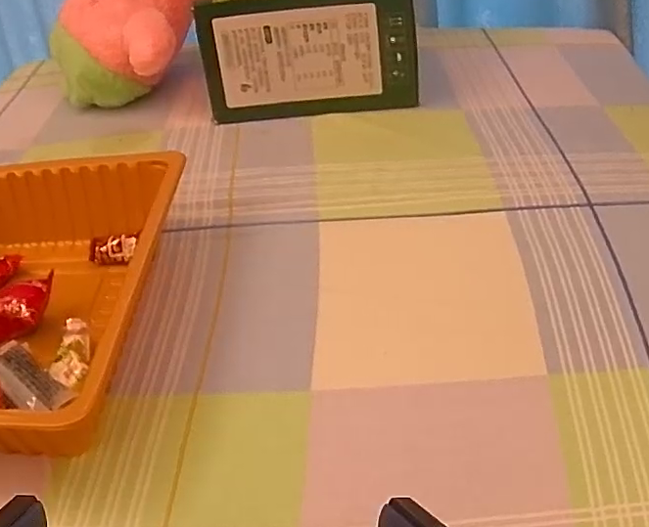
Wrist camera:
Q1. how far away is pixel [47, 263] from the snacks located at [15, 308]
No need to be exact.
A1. 98mm or so.

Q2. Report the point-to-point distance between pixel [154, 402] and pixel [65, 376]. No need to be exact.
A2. ~60mm

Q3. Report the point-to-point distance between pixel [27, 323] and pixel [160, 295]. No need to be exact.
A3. roughly 99mm

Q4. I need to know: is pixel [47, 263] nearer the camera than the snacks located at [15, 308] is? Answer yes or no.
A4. no

